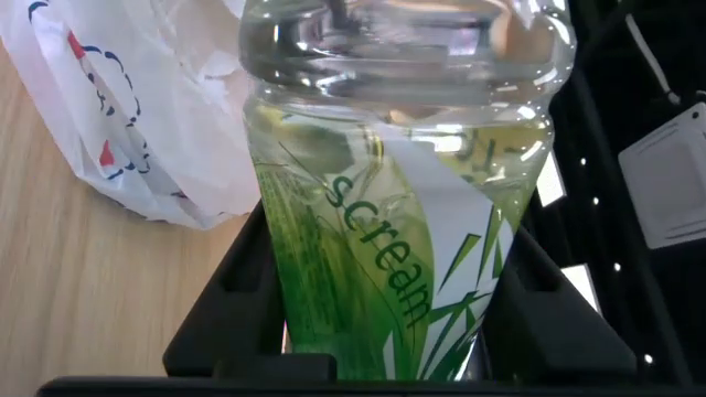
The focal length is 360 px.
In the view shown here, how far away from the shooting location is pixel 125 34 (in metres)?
0.196

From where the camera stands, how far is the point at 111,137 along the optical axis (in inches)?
7.26

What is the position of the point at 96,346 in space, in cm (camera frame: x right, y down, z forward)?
(-11.7, 6.7, 16.3)

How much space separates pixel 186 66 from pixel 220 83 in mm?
48

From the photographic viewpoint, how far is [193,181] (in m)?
0.250

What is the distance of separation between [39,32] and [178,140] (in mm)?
98

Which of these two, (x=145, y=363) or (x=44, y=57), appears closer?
(x=44, y=57)

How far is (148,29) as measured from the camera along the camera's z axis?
221 mm

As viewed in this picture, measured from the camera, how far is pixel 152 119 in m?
0.214

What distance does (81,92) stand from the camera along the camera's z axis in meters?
0.162

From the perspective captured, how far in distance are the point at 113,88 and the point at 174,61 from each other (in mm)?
82

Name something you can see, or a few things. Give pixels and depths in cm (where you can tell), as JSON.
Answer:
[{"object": "bag", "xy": [143, 110], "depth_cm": 20.7}, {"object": "bottle", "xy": [408, 221]}]

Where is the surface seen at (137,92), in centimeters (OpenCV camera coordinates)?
(-12.1, -6.1, 20.2)

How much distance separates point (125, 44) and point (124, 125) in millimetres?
45

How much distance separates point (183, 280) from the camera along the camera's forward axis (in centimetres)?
23.7

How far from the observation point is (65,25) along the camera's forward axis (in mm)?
156

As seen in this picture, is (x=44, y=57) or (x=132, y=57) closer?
(x=44, y=57)
